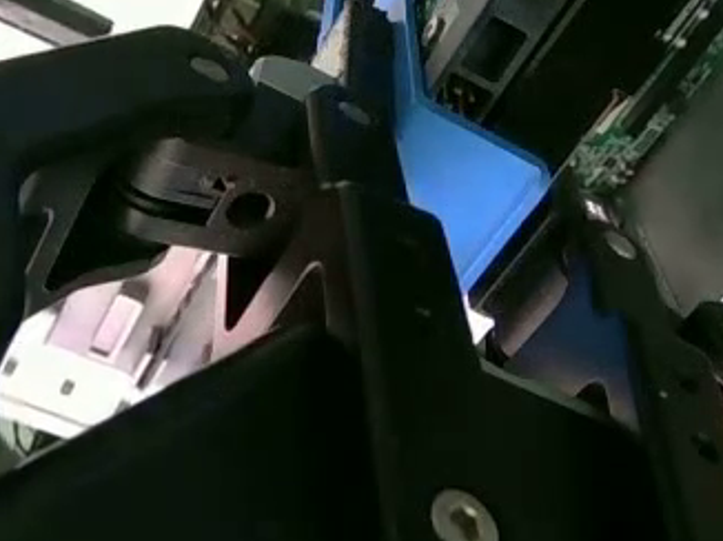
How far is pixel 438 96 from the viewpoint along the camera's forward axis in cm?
13.8

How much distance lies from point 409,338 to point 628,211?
1.389ft

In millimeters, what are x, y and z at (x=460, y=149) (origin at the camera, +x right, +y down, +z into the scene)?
(15, -18, 131)

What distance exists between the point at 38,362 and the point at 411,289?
22.19 inches

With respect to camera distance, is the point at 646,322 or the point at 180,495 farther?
the point at 646,322

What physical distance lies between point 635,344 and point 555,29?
54mm

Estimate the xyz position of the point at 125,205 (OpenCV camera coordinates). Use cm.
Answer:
(-2.7, -0.8, 10.2)

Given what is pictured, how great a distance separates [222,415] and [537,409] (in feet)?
0.106

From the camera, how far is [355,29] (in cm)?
14.6

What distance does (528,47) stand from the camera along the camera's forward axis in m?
0.133

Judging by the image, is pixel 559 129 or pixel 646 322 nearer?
pixel 646 322

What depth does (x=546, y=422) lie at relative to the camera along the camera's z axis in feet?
0.288

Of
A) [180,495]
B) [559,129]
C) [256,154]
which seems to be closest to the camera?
[180,495]

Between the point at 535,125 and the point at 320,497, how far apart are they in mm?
85

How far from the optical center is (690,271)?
15.30 inches

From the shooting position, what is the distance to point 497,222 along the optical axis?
0.138 metres

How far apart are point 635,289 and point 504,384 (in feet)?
0.117

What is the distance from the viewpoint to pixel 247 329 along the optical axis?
4.11 inches

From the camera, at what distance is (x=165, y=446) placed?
6.9 centimetres

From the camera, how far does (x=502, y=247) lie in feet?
0.456

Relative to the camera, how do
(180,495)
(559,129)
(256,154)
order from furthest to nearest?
(559,129), (256,154), (180,495)

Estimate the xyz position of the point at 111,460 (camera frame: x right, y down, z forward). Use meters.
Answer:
(-0.018, 0.014, 0.066)

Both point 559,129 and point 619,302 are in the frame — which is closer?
point 619,302
